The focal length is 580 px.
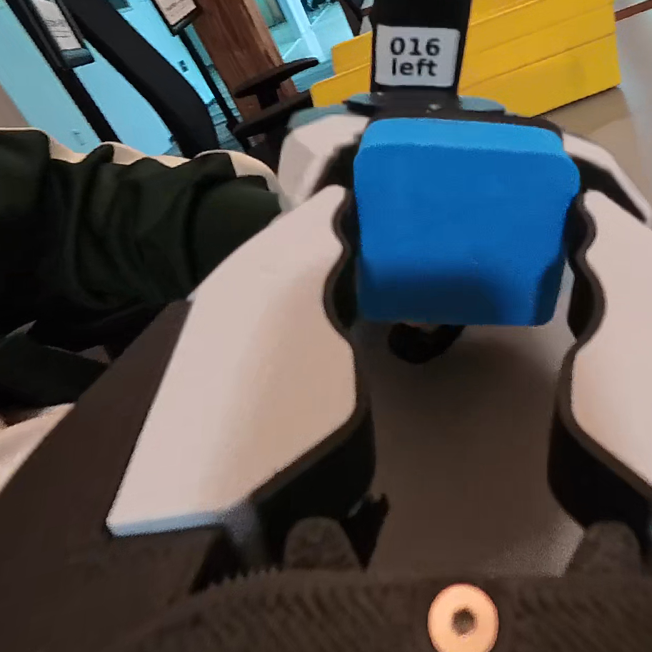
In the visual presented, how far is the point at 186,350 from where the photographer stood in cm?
9.2

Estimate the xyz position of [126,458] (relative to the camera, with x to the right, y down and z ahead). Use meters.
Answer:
(-0.022, 0.014, 0.079)

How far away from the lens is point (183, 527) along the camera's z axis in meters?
0.07

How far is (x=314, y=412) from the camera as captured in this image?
0.08 meters

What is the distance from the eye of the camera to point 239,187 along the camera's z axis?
0.39 metres

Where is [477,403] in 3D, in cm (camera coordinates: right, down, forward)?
(7.0, 3.3, 25.9)

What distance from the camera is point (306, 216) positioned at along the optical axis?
0.12 meters

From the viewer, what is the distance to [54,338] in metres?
0.46

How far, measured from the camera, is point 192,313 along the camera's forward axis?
3.87 inches

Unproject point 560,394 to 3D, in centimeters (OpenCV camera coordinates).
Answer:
(3.2, 0.9, 7.5)

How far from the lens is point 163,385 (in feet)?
0.29

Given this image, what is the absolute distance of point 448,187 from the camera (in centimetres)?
12.0
